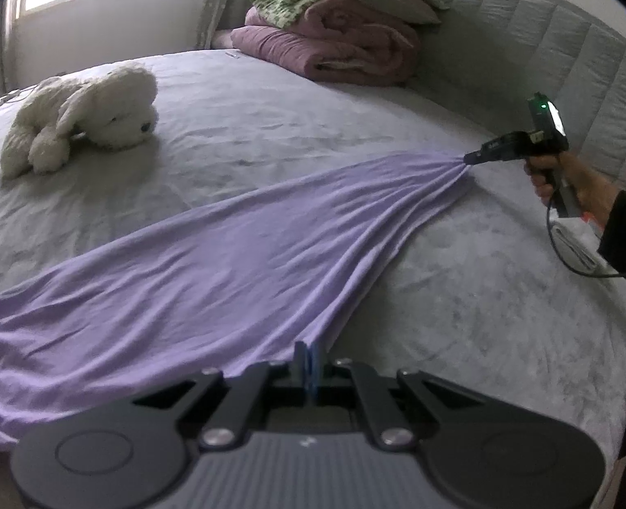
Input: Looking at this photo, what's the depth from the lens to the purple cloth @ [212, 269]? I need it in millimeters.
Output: ~222 millimeters
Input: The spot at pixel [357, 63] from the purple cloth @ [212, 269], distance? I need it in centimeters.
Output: ~91.5 centimeters
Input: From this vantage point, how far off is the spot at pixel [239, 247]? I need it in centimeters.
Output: ~24.6 centimeters
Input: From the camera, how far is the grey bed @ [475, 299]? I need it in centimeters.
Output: ~26.5 centimeters
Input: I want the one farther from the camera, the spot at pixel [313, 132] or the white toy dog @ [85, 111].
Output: the spot at pixel [313, 132]
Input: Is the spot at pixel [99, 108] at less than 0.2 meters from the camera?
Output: no
